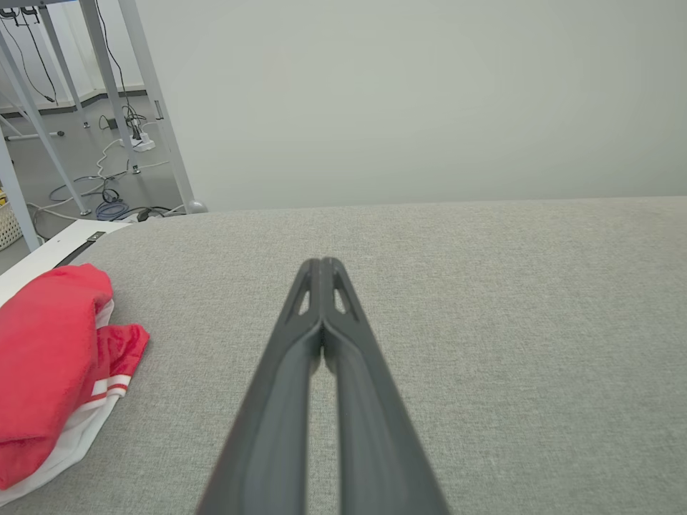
Prompt: Is the spot at pixel (650,159) less than 200 cm away from where the picture was taken?
Response: yes

Prompt: Is the spot at pixel (650,91) less than 100 cm away from where the picture was taken?
Response: yes

Prompt: Is the spot at pixel (581,297) less than 14 cm away from where the picture was taken?
Response: no

